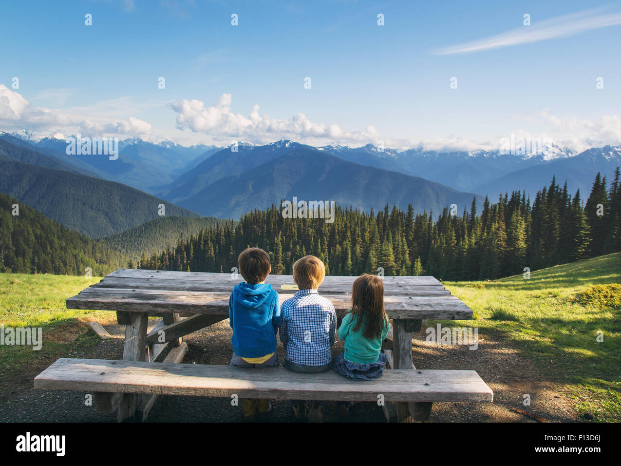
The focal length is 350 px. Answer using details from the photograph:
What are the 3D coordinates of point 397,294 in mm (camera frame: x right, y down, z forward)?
(1601, 1128, 6530)

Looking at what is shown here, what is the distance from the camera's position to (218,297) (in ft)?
20.2

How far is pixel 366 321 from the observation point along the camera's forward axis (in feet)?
16.4

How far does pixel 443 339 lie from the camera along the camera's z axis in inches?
371

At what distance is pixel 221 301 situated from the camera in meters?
5.87

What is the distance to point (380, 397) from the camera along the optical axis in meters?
4.63

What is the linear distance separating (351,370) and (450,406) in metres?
2.39

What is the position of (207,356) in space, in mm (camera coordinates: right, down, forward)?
(-2391, 2859, 8178)

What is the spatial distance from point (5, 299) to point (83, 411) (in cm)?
1034

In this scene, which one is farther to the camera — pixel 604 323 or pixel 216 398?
pixel 604 323

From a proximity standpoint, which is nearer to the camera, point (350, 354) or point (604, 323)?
point (350, 354)

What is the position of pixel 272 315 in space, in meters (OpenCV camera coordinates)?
(-0.57, 1.24, 5.32)

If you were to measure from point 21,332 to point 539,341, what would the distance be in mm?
13483

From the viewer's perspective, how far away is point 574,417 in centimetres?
581

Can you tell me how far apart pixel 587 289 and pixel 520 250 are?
59969 mm

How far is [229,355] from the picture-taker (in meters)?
8.27

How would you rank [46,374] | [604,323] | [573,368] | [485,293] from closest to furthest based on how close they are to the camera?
1. [46,374]
2. [573,368]
3. [604,323]
4. [485,293]

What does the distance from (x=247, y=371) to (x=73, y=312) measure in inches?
371

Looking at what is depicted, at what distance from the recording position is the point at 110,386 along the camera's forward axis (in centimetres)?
479

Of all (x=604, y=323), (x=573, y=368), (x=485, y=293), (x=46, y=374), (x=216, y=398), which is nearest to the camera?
(x=46, y=374)

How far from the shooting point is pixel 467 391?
15.3 ft

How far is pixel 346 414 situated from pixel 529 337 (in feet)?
21.4

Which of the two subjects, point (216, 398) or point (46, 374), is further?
point (216, 398)
